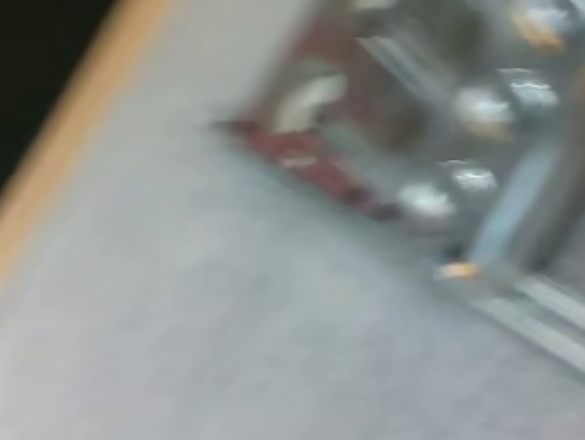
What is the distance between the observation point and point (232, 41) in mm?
669

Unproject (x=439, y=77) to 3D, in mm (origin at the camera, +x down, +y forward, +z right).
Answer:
(-67, 484, 69)

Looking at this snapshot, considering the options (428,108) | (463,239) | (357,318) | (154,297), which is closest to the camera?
(463,239)

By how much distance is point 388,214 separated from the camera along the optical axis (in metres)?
0.473

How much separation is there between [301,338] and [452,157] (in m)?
0.140

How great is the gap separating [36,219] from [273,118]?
0.251m

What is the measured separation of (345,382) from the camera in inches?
20.47

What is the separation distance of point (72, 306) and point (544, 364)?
1.063 ft

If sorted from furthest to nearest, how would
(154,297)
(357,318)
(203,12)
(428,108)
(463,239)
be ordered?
(203,12), (154,297), (357,318), (428,108), (463,239)

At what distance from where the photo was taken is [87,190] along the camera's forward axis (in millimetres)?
701

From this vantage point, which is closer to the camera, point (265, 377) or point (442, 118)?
point (442, 118)

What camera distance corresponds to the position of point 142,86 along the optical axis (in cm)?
70.9

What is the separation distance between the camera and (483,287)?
453 mm

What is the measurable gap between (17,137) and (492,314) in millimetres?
736

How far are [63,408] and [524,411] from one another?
0.980ft

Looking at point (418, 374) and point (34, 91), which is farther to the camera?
point (34, 91)

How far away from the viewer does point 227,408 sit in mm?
558

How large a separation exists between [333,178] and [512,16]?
0.371 ft

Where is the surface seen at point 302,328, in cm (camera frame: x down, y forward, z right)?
(5.7, 54.9, 0.5)

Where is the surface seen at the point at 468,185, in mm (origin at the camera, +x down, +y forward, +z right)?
(-15, 455, 78)

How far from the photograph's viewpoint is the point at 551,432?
1.463ft

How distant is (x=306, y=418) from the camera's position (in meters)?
0.526

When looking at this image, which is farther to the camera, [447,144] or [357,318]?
[357,318]
